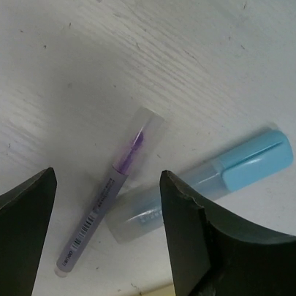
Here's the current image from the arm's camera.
<question>Which side would I find the blue highlighter at (207, 184) on relative to my fingers, left or right? Answer in a sentence.</question>
<answer>I'd say right.</answer>
<question>Tell me how far into the scene the purple pen at (104, 197) sits, measured from the camera. Use centimetres. Roughly is fine. Tell me briefly.</question>
<answer>Roughly 17 cm from the viewpoint.</answer>
<question>How far from the camera would you say the blue highlighter at (207, 184) is? Use centimetres. Roughly is fine. Tell me briefly.</question>
<answer>Close to 17 cm.</answer>
